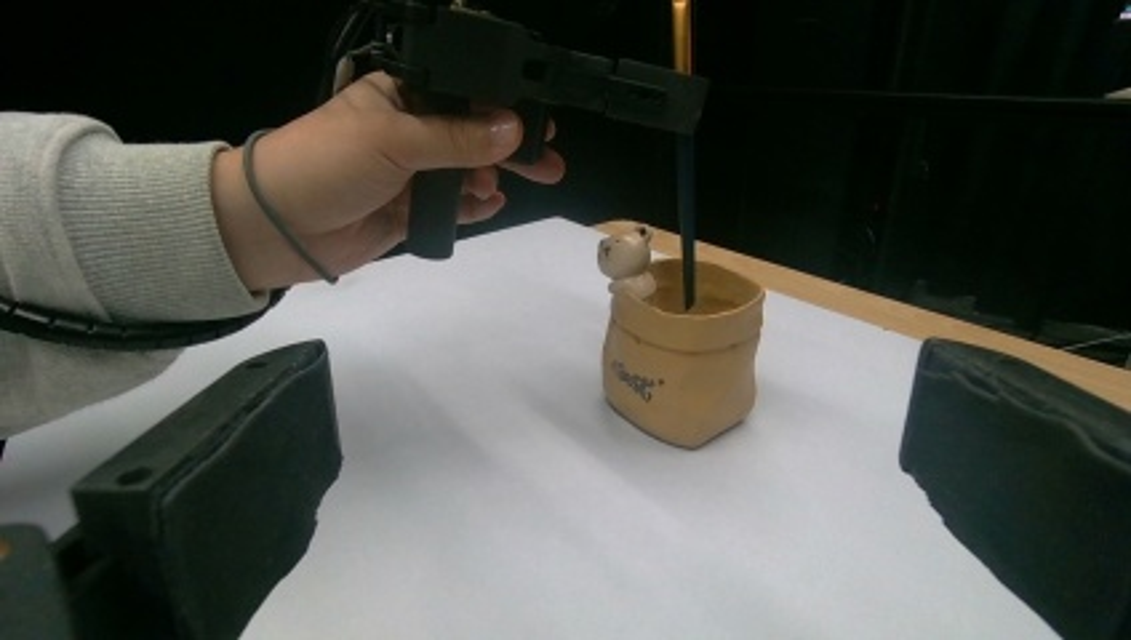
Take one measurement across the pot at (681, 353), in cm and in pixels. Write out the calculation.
Actual size: about 7.7 cm
Edges: (604, 342), (752, 355)
Size in pixels = sqrt((752 - 604)^2 + (355 - 342)^2) = 149 px
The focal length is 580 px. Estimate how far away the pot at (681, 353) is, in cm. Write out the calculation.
Depth = focal length * actual size / size in pixels = 580 * 7.7 / 149 = 30.0 cm
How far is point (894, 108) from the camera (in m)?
1.09
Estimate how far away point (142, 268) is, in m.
0.24
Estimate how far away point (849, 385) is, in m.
0.35
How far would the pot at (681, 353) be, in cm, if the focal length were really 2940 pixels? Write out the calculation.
Depth = focal length * actual size / size in pixels = 2940 * 7.7 / 149 = 151.9 cm
